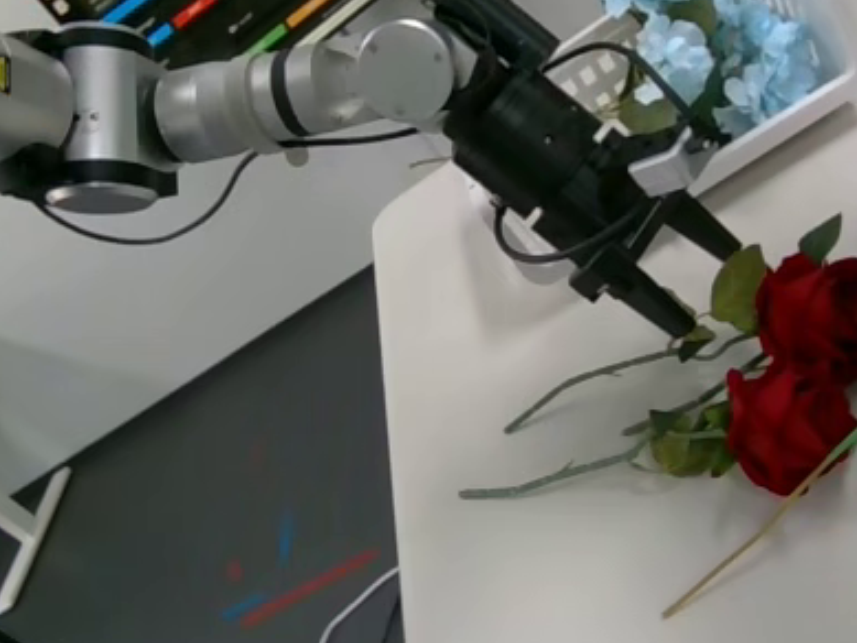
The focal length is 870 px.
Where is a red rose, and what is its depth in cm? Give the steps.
Location: (778, 430)
Opposite edges: (732, 371), (821, 459)
Size in the image = √((821 − 732)² + (459 − 371)²) = 125 px
True size ≈ 7.1 cm
Distance from the camera = focal length × true size ÷ size in the image = 870 × 7.1 ÷ 125 = 49.4 cm
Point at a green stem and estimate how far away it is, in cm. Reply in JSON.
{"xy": [624, 459], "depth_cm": 60.2}
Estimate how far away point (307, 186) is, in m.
2.697
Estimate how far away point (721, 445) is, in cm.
54.6
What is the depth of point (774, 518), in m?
0.514
